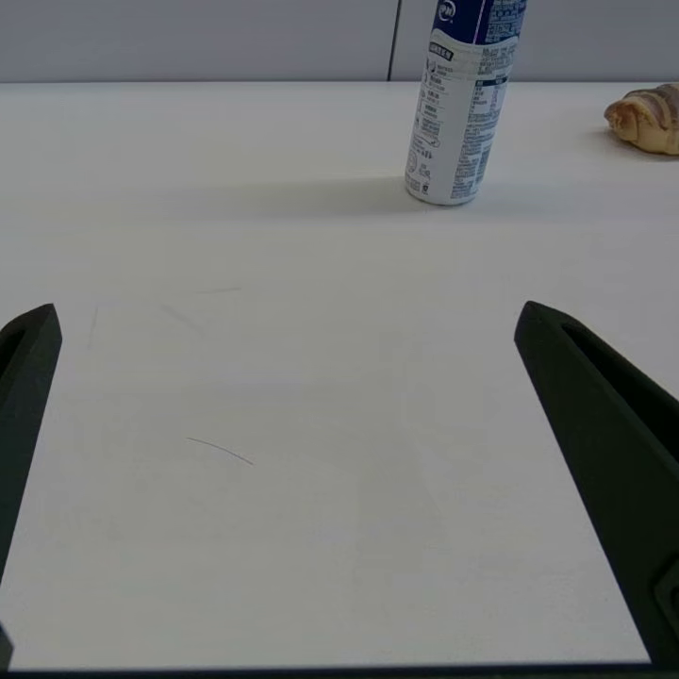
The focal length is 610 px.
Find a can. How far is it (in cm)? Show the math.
Position in the image: (456, 157)
Edges: (420, 89), (501, 106)
Apparent size = sqrt((501 - 420)^2 + (106 - 89)^2) = 83 px
Actual size: about 4.8 cm
Distance = focal length * actual size / apparent size = 610 * 4.8 / 83 = 35.3 cm
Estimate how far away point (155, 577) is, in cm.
20.5
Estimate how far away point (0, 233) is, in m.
0.376
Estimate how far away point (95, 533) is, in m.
0.218
